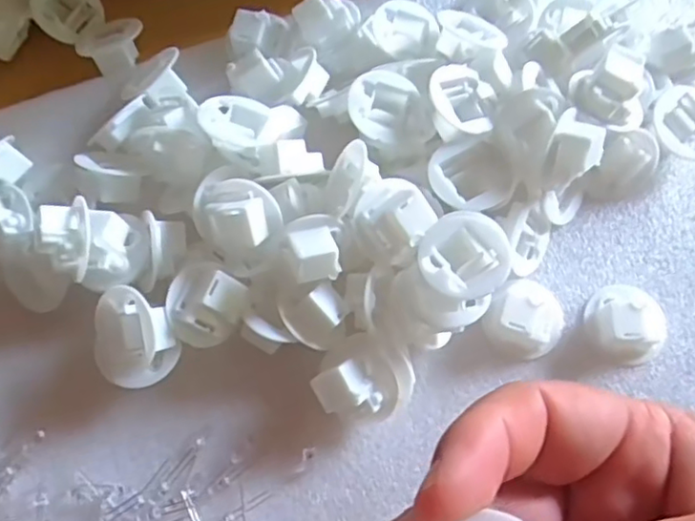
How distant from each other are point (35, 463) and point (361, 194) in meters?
0.163

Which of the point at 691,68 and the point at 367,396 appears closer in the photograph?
the point at 367,396

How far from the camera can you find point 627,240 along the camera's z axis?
27.4 cm

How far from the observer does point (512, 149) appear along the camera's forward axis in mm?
247

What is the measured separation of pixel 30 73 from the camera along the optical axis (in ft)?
1.012

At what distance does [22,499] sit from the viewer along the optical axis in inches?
9.33

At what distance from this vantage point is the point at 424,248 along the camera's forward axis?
0.232m

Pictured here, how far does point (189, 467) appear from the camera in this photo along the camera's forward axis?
24.0 centimetres

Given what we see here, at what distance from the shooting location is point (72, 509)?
0.773 feet

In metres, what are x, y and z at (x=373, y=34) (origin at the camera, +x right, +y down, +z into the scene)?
(0.012, -0.102, 0.282)

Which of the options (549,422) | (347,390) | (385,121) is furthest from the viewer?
(385,121)

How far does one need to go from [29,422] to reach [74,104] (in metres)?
0.146

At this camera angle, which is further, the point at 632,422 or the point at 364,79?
the point at 364,79

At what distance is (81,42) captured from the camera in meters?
0.301

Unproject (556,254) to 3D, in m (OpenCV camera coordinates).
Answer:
(0.091, -0.003, 0.273)

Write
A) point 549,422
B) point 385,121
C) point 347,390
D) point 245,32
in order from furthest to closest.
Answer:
point 245,32 > point 385,121 > point 347,390 > point 549,422

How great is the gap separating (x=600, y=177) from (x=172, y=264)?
0.188 meters

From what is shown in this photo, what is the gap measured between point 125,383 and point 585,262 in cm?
19.7

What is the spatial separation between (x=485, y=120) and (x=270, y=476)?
16.6cm

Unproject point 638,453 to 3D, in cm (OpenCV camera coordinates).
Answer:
(6.6, 4.4, 14.1)

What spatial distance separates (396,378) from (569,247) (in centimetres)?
10.1

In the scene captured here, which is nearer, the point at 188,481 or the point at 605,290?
the point at 188,481

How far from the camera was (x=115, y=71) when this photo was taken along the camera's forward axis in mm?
299
